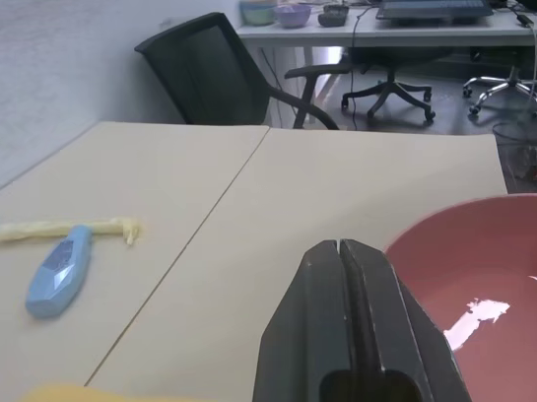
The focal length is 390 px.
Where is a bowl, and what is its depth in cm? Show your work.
Pixel: (294, 16)
Edge pixels: (276, 16), (309, 16)
Span in pixels = 309 - 276 = 33 px
Physical span ≈ 10.6 cm
Depth = focal length × physical span / span in pixels = 390 × 10.6 / 33 = 125.3 cm
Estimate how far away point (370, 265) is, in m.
0.078
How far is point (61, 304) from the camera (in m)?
0.399
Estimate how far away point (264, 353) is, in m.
0.066
